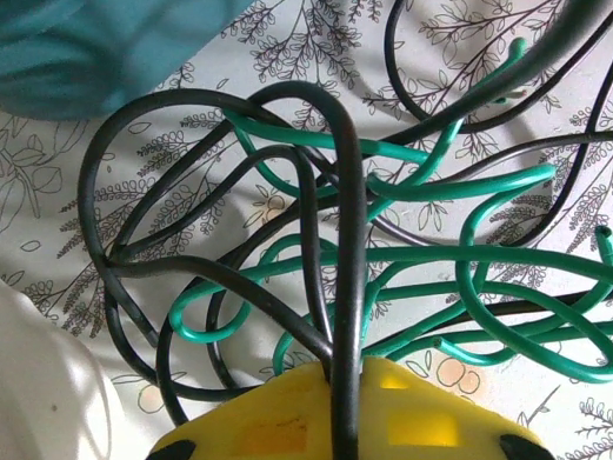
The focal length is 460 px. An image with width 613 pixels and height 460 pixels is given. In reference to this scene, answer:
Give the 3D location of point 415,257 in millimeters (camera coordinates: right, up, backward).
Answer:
(24, -6, -99)

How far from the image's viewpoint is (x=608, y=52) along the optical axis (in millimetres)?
146

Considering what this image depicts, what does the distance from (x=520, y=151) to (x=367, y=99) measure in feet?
0.170

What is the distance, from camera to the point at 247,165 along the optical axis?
131mm

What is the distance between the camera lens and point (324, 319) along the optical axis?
0.079m

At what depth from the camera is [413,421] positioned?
72mm

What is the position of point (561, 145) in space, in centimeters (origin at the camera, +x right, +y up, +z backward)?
(8.3, 2.7, -14.2)

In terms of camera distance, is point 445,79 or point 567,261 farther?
point 445,79

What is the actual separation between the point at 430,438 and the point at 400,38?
4.87 inches

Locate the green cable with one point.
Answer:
(493, 290)

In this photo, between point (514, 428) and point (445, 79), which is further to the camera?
point (445, 79)

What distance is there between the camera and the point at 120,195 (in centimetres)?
14.3

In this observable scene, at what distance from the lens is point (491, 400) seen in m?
0.133

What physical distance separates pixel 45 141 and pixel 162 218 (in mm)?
44

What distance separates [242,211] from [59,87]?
0.187ft

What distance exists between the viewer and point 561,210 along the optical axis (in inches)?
5.49

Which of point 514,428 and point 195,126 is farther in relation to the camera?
point 195,126

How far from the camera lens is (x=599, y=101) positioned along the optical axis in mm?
143

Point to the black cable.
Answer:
(347, 278)
